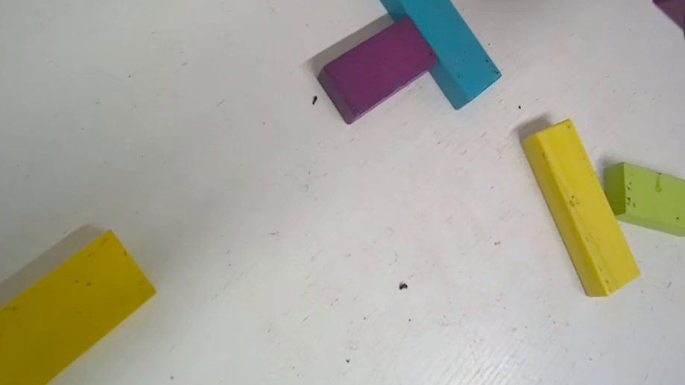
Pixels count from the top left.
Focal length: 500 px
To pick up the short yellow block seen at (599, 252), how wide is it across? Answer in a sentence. The breadth of the short yellow block seen at (599, 252) is about 3.2 centimeters.
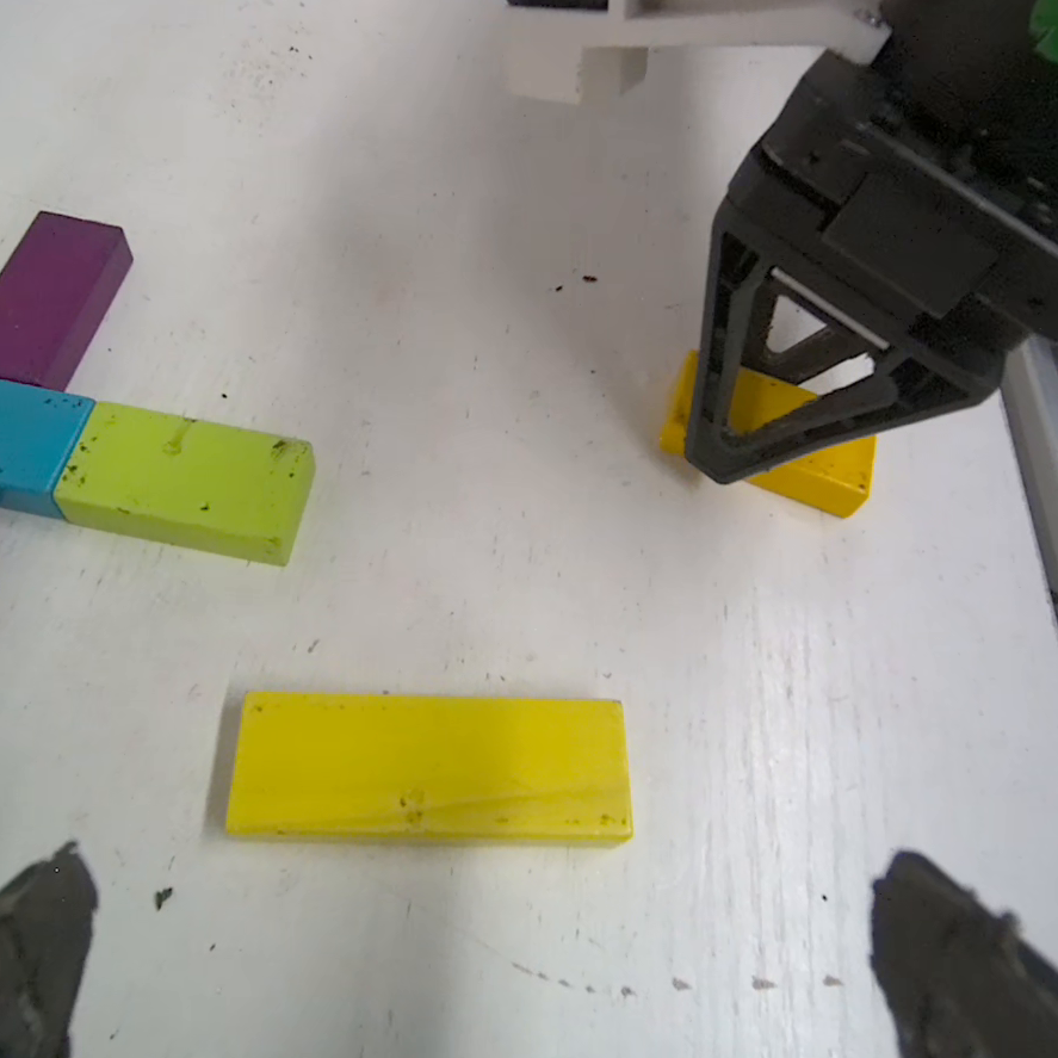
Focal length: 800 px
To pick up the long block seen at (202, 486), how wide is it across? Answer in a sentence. The breadth of the long block seen at (202, 486) is about 3.2 centimeters.
